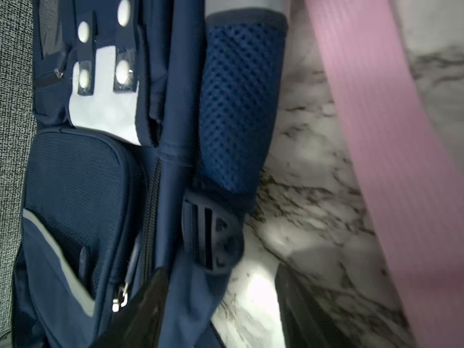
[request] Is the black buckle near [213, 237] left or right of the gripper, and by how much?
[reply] left 0.5 cm
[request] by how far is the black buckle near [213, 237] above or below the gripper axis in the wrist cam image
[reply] up 2.7 cm
